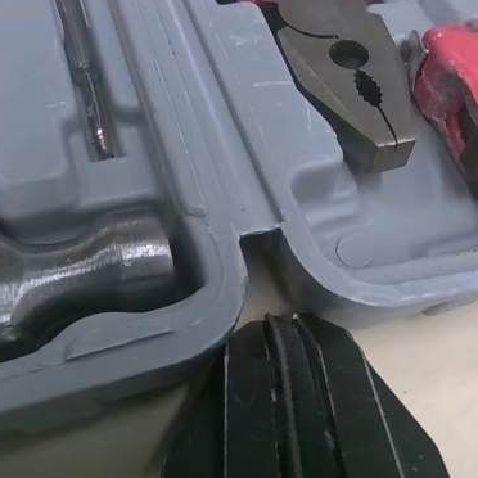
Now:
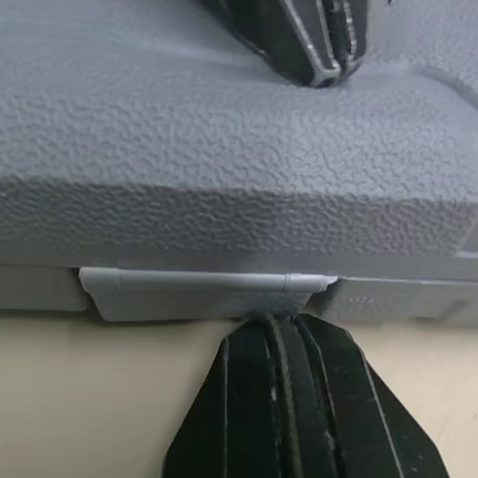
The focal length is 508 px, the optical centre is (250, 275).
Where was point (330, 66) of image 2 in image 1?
moved
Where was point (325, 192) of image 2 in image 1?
moved
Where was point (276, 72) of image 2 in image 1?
moved
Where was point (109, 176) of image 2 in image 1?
moved
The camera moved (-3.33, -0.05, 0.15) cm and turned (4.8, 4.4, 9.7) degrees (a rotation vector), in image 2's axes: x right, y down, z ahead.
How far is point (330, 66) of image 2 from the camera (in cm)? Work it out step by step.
Match in image 1: it moved, so can't triangulate
Depth by eye ≈ 6.7 cm
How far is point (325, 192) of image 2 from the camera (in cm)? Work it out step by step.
Match in image 1: it moved, so can't triangulate
Depth by eye ≈ 6.1 cm
